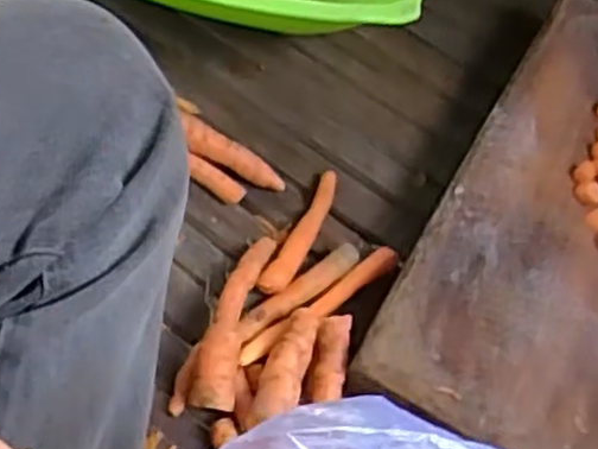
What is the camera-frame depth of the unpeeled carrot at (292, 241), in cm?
47.0
